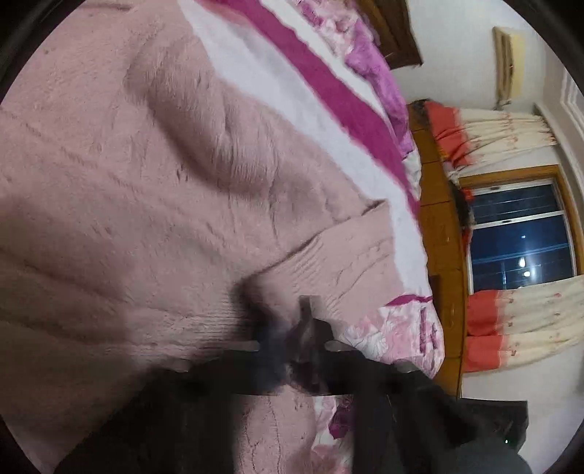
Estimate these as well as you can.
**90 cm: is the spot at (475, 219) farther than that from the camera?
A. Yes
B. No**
A

